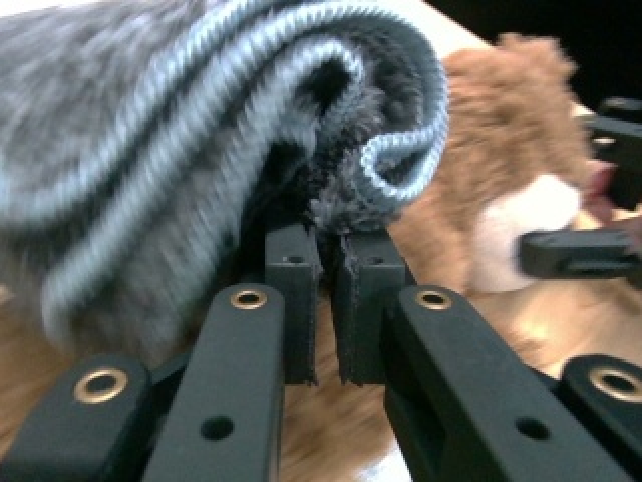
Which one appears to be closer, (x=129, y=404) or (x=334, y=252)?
(x=129, y=404)

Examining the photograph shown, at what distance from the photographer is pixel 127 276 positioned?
92 mm

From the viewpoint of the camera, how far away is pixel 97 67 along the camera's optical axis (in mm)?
87

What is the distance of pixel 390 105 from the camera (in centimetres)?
10.1

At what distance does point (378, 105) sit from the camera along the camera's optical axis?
100 millimetres

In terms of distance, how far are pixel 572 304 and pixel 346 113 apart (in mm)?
249

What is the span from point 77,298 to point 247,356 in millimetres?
51

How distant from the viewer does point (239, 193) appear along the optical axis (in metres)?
0.090

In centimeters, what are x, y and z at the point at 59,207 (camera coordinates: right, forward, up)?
(-5.2, 8.3, 0.7)

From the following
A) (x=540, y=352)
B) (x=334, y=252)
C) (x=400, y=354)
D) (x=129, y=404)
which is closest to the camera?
(x=129, y=404)

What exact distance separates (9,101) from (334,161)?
0.072m

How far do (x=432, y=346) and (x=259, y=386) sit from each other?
27 mm

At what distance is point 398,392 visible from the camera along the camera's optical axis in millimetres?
80

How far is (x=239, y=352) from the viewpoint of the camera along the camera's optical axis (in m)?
0.063

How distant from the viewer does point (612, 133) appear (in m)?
0.229

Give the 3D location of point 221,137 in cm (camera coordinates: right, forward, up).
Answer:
(-2.0, 8.6, 2.1)

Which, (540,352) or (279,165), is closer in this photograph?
(279,165)

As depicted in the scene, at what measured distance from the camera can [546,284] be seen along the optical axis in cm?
28.6

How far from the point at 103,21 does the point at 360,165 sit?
6.4 cm

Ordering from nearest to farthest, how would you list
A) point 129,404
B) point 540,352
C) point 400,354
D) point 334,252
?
1. point 129,404
2. point 400,354
3. point 334,252
4. point 540,352

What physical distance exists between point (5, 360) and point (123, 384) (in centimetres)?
16.5

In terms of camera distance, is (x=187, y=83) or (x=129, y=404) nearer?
(x=129, y=404)

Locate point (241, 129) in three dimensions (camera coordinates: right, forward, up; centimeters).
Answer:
(-1.6, 8.6, 2.2)
